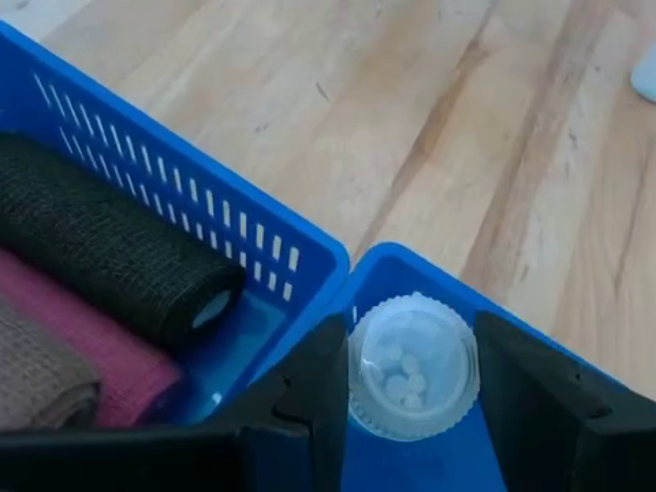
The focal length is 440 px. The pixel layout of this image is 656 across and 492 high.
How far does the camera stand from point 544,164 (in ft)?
0.787

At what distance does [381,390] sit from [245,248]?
8.9 cm

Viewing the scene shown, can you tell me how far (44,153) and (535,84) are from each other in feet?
0.857

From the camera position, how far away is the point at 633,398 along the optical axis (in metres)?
0.059

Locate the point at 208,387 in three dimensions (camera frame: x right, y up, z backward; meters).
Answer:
(-0.045, -0.054, -0.174)

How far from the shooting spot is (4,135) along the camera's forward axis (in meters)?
0.171

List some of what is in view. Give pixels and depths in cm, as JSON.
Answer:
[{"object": "blue tray", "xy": [202, 217], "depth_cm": 16.6}, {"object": "white bottle", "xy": [410, 368], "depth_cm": 9.3}]

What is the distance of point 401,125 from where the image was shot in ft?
0.789

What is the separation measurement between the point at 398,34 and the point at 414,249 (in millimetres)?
147

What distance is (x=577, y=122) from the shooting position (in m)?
0.257

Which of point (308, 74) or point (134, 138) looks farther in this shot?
point (308, 74)

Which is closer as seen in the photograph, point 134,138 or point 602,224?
point 134,138

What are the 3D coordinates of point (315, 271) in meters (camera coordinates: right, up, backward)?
(-0.004, -0.009, -0.153)

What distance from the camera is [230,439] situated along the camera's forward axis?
0.118 ft

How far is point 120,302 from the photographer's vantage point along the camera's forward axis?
14.7cm

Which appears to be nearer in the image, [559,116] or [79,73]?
[79,73]

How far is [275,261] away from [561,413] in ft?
0.383

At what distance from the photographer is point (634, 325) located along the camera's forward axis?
20.2 cm
